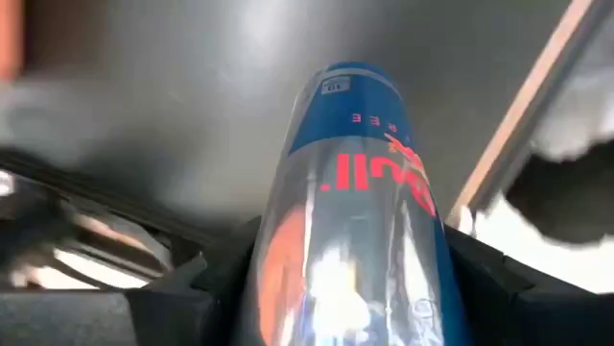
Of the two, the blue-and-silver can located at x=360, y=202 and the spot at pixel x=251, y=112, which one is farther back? The spot at pixel x=251, y=112.
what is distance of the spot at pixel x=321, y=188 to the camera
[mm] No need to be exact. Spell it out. Seventy-six millimetres.
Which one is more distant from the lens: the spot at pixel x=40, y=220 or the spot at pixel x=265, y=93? The spot at pixel x=40, y=220.
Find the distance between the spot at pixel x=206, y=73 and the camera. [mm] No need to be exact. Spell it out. Two hundred thirty millimetres.
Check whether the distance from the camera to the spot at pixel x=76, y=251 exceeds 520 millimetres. Nope.
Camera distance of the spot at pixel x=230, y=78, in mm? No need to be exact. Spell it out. Two hundred twenty-nine millimetres.
